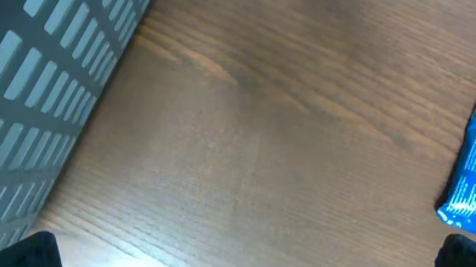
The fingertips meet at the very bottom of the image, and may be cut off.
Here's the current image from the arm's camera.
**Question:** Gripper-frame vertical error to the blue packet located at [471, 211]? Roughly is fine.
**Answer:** 0.17 metres down

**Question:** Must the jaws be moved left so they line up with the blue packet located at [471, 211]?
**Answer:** no

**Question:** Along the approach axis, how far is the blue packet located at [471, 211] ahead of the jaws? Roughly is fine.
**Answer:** approx. 0.22 metres

